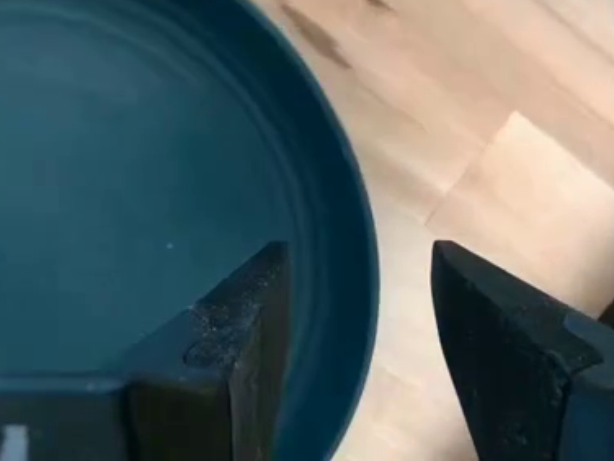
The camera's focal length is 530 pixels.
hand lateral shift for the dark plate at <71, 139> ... Left 0.082 meters
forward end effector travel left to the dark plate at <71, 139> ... 0.052 meters
